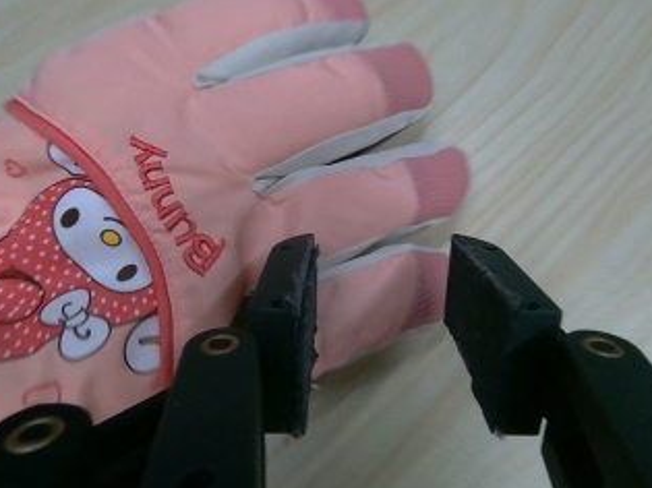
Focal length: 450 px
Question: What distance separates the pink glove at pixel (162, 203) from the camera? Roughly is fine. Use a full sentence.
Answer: The distance between the lens and the pink glove at pixel (162, 203) is 11 centimeters.

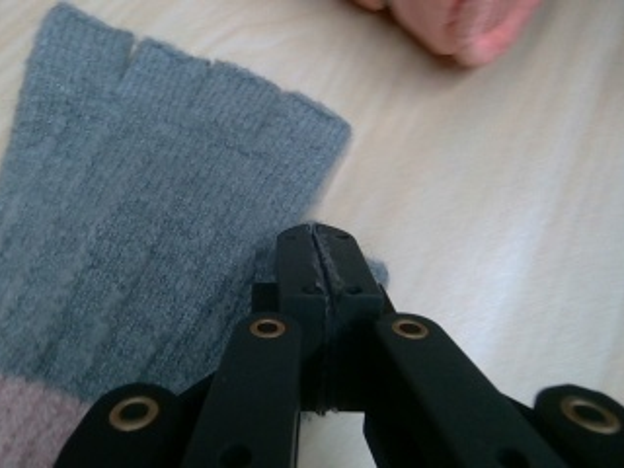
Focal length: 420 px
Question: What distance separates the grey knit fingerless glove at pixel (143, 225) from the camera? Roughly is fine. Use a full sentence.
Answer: The distance between the lens and the grey knit fingerless glove at pixel (143, 225) is 10 centimeters.

